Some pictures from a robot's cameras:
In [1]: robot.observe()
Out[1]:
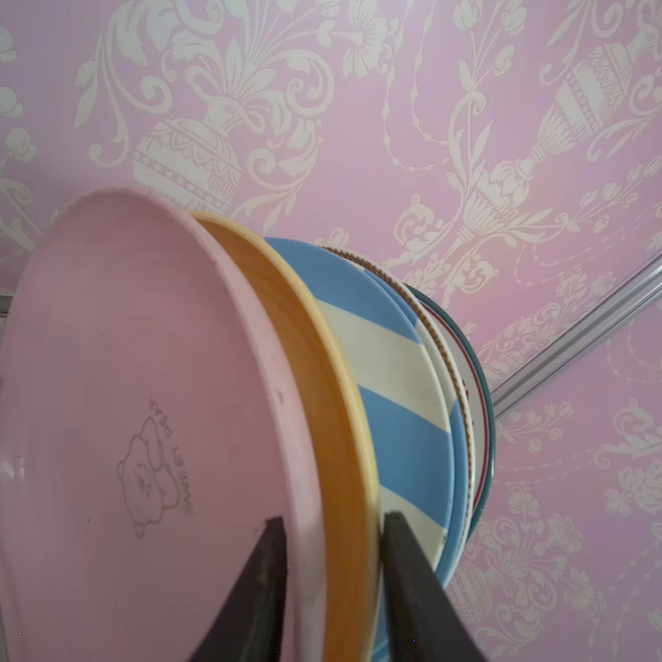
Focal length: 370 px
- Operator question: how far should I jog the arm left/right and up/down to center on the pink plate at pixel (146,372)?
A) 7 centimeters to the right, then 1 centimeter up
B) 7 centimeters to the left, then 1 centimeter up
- B
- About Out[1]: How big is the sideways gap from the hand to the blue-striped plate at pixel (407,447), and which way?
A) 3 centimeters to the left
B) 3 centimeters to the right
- B
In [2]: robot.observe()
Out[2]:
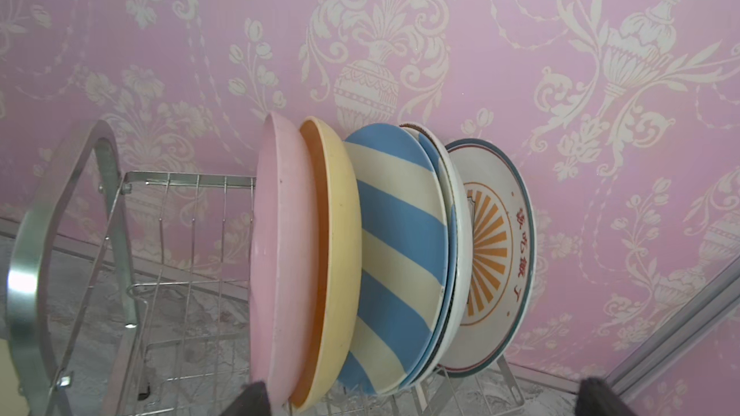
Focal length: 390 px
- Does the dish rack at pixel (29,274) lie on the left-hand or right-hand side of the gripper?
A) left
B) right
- A
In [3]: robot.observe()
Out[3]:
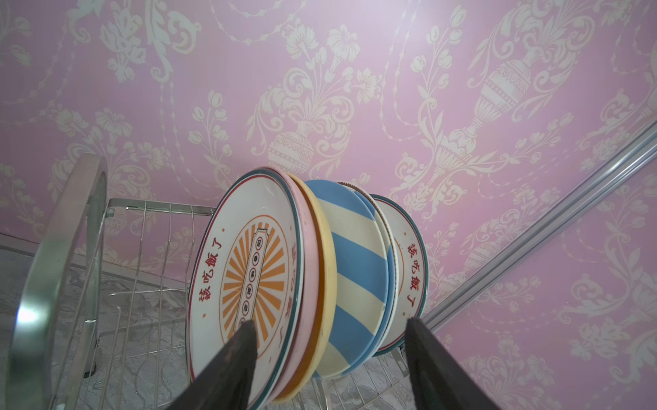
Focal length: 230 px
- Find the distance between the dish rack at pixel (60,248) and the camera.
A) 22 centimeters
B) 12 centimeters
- B
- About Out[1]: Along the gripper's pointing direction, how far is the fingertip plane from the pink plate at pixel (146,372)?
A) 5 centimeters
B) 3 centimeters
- A
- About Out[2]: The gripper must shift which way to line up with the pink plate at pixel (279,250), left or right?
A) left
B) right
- A
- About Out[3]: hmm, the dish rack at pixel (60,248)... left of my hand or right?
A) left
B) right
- A
